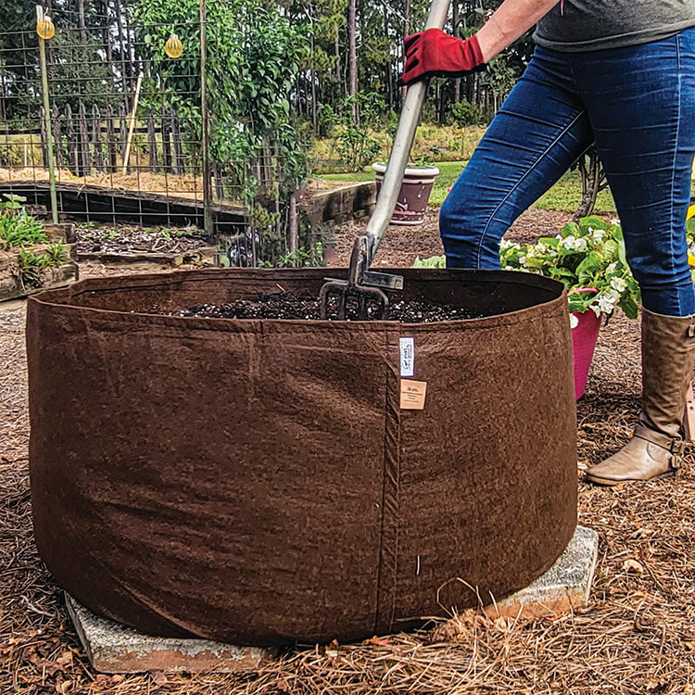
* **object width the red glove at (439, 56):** 0.10 metres.
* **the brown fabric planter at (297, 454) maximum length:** 0.96 metres.
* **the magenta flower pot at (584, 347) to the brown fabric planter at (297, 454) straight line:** 1.63 metres.
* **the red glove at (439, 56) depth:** 2.60 metres.
